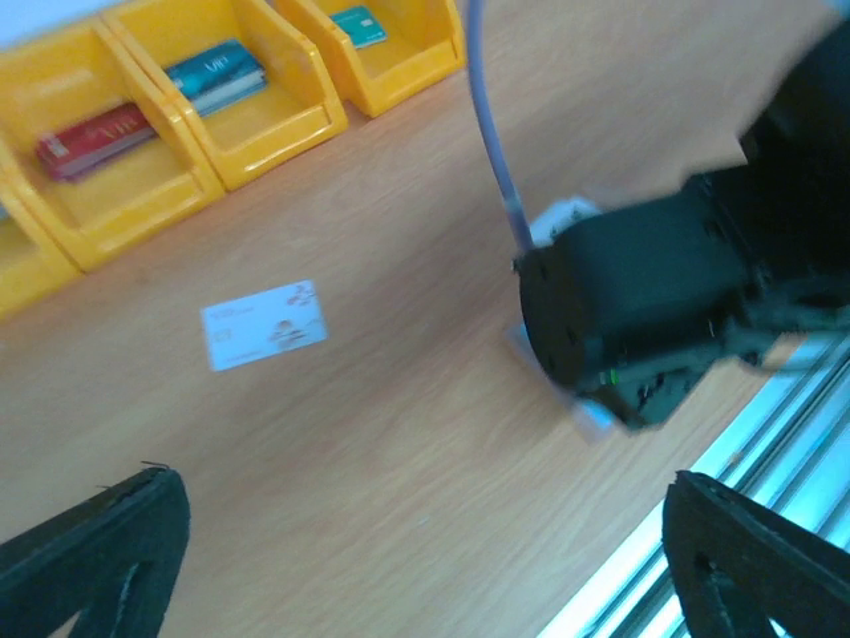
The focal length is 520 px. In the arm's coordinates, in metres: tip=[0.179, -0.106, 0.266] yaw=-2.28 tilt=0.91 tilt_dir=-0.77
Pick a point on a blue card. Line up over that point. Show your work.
Blue card: at (249, 328)
Spot straight below the gripper: (392, 550)
Offset right in the image ≈ -0.115 m
Offset up in the image ≈ 0.151 m
Image right, in the arm's axes = (cos(yaw), sin(yaw)) = (cos(-2.28), sin(-2.28)) = (-0.651, -0.759)
Image up, in the arm's axes = (-sin(yaw), cos(yaw)) = (0.759, -0.651)
Move = offset right × image right + offset up × image up = -0.115 × (-0.651, -0.759) + 0.151 × (0.759, -0.651) = (0.189, -0.011) m
Goal = tip + move = (0.179, -0.106) + (0.189, -0.011) = (0.368, -0.117) m
Distance to move = √(0.189² + (-0.011)²) = 0.189 m
Lined up before moving (within 0.02 m)? 0.189 ≥ 0.02, so no
